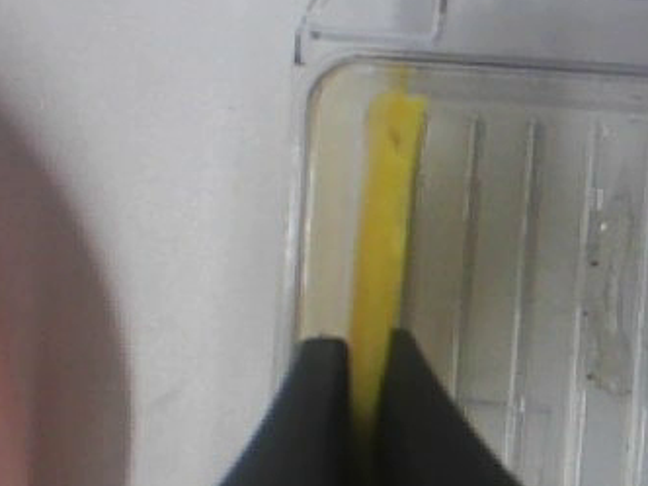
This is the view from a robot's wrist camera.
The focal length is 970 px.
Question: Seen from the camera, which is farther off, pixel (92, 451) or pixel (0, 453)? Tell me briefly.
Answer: Pixel (92, 451) is farther.

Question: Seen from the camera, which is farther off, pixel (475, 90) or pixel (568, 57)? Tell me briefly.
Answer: Pixel (475, 90) is farther.

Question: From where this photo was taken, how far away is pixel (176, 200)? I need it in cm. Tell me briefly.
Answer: About 19.4 centimetres from the camera.

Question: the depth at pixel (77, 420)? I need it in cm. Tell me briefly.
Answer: 20.4 centimetres, roughly.

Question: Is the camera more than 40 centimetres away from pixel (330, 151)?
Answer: No.

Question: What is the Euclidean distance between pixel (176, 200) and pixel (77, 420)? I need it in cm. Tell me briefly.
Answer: Around 5.0 centimetres.

